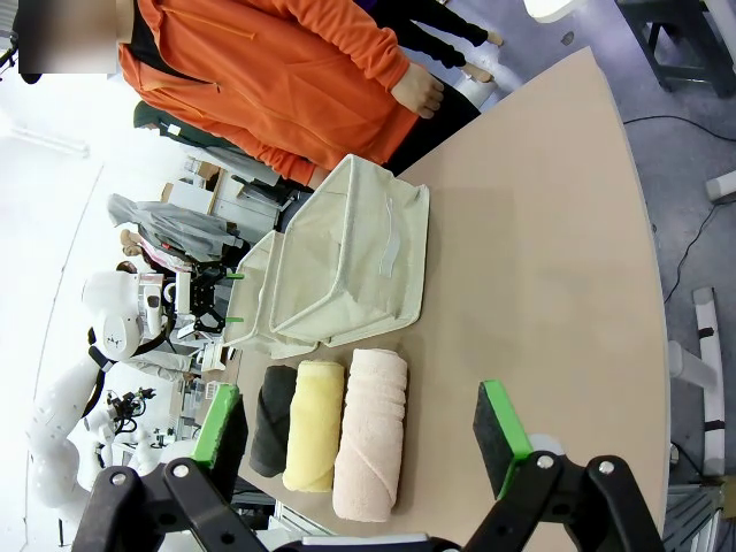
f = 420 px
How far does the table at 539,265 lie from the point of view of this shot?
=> about 40.0 centimetres
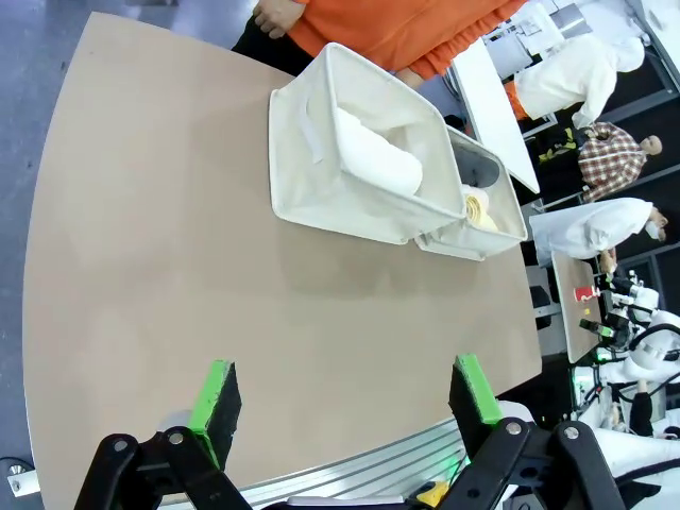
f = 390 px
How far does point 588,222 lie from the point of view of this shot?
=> about 192.7 centimetres
